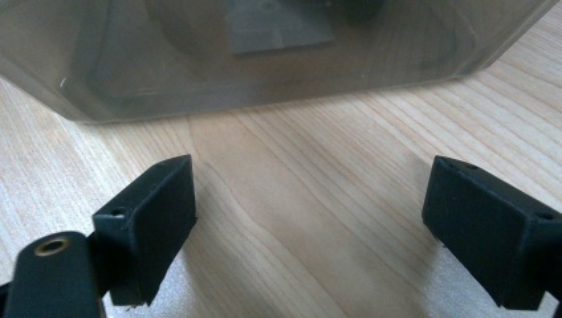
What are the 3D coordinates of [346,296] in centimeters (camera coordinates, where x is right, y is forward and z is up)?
(2.0, 8.9, -4.3)

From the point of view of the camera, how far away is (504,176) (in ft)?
0.349

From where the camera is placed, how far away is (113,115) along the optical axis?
0.109 metres

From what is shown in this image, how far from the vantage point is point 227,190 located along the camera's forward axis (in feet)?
0.346

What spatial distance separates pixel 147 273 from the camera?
2.56 inches

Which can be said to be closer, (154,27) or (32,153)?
(154,27)

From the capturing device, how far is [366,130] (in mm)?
117

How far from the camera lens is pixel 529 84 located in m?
0.127

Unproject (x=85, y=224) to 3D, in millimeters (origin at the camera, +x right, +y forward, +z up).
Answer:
(-68, 100, -23)

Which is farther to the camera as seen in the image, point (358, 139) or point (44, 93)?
point (358, 139)

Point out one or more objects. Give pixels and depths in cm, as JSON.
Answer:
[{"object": "container wall", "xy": [265, 60], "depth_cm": 8.6}]

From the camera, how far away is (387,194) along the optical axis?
0.341 ft

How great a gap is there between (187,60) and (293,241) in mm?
66

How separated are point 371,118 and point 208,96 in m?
0.066

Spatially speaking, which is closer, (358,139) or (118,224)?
(118,224)

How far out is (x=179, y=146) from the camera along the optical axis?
0.376ft

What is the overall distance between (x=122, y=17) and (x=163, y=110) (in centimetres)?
5.0

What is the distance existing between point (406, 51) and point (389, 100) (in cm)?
3.4
